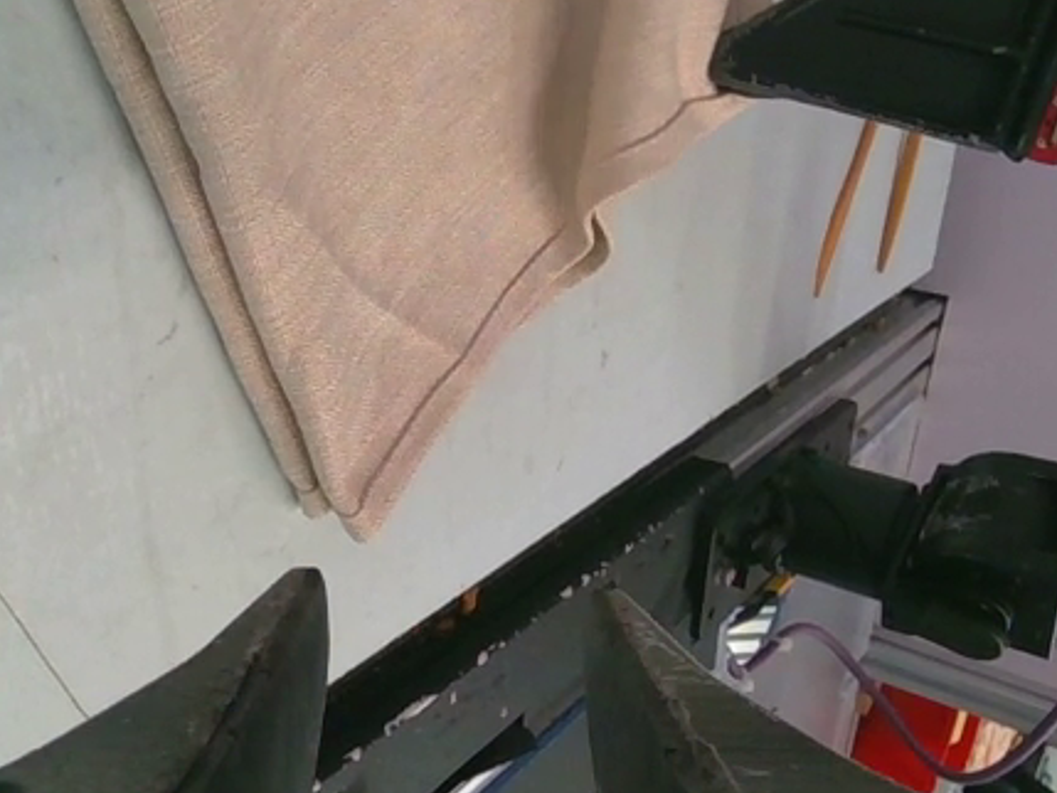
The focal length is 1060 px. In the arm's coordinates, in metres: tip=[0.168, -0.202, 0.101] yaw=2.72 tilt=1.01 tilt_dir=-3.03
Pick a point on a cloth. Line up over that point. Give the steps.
Cloth: pixel (405, 55)
Where the gripper would land: (53, 450)
Gap right in the picture ≈ 0.101 m
Gap up in the picture ≈ 0.065 m
Picture right, in the arm's axes = (cos(yaw), sin(yaw)) = (cos(2.72), sin(2.72)) = (-0.912, 0.409)
Picture up, in the arm's axes = (-sin(yaw), cos(yaw)) = (-0.409, -0.912)
Move = gap right × picture right + gap up × picture up = 0.101 × (-0.912, 0.409) + 0.065 × (-0.409, -0.912) = (-0.119, -0.018) m
Target = tip + move = (0.168, -0.202) + (-0.119, -0.018) = (0.049, -0.220) m
Length of the move = √((-0.119)² + (-0.018)²) = 0.120 m
Already lined up (within 0.02 m)? 0.120 ≥ 0.02, so no
